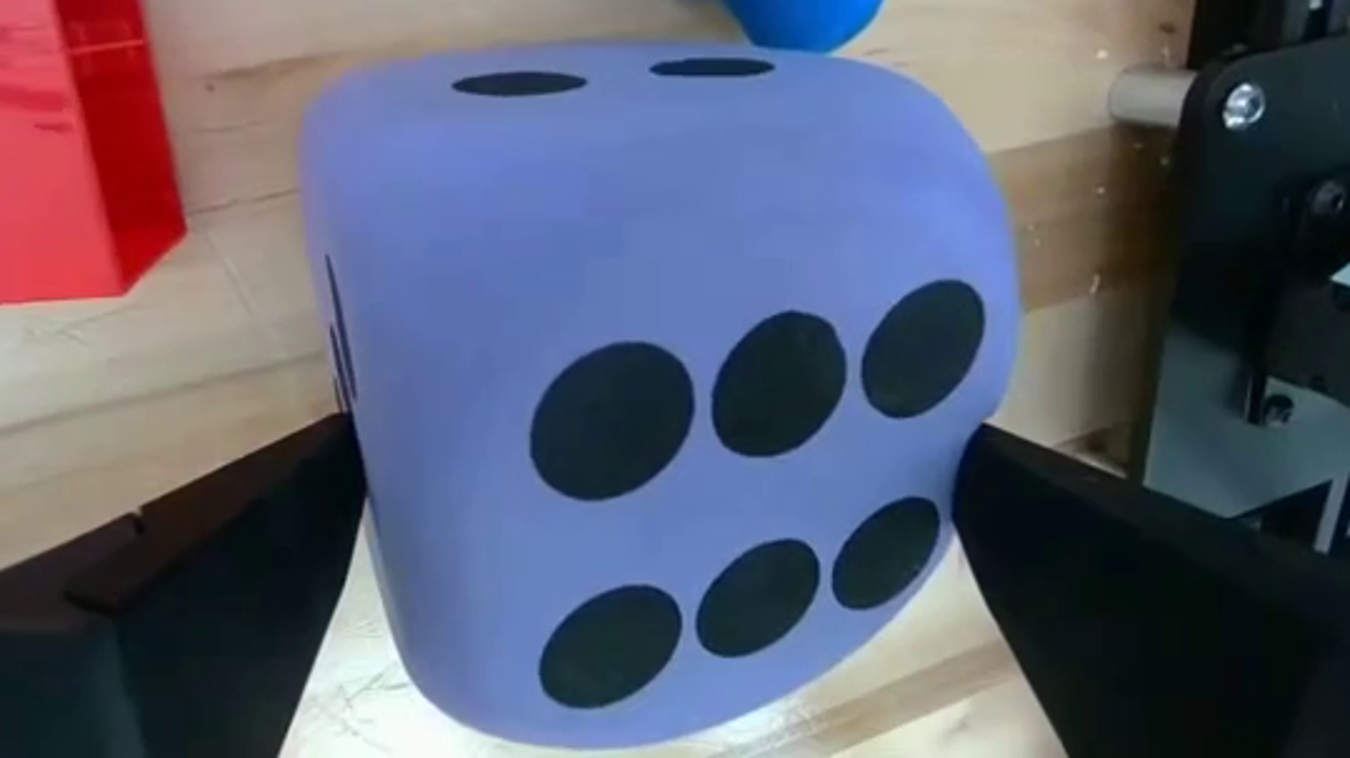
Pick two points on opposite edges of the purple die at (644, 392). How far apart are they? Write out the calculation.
Physical size ~ 7.6 cm
Opposite edges: (356, 414), (1012, 364)
Size in the image = sqrt((1012 - 356)**2 + (414 - 364)**2) = 658 px
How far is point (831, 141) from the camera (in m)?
0.084
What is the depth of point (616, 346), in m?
0.078
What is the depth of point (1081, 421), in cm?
22.4
